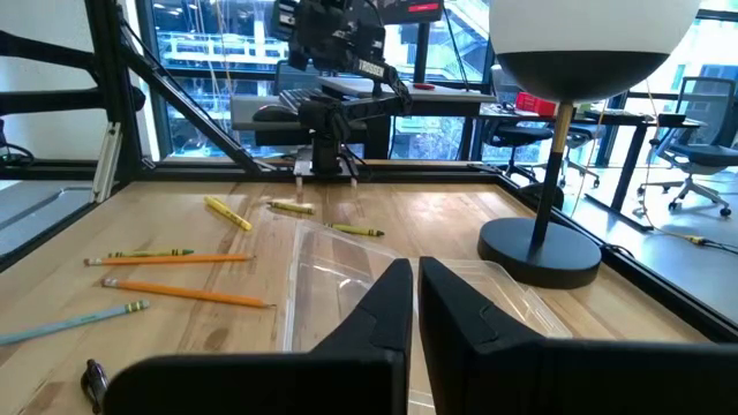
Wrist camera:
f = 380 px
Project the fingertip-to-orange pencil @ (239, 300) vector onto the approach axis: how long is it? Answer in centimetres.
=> 22.7 centimetres
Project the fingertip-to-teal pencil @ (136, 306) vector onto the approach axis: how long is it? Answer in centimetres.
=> 20.8 centimetres
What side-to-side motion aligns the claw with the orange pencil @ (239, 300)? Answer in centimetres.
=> 15.1 centimetres to the left
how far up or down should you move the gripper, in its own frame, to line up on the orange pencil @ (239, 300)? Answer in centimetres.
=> 16.5 centimetres down
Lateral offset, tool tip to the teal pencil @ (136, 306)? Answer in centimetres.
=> 24.4 centimetres to the left
